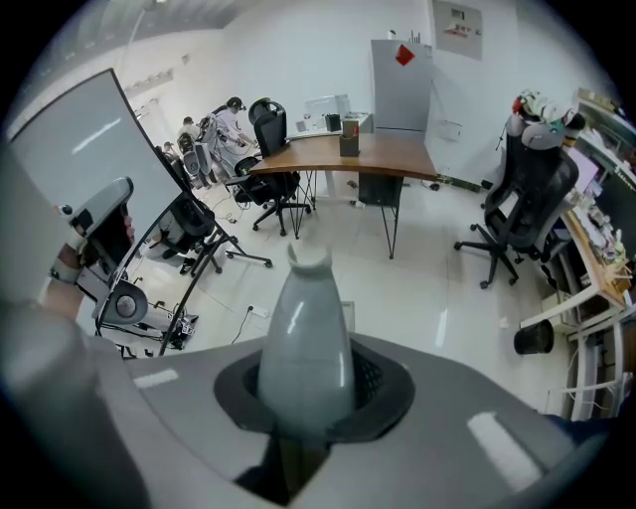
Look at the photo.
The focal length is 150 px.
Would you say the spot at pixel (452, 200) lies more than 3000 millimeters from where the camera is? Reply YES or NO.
NO
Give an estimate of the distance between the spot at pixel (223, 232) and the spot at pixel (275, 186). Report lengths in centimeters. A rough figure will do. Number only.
55
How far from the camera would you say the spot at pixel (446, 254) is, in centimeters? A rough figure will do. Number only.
105
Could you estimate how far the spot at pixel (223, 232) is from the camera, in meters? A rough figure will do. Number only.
1.05
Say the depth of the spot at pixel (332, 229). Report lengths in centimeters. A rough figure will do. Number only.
141
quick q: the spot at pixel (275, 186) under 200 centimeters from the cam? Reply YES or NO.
YES
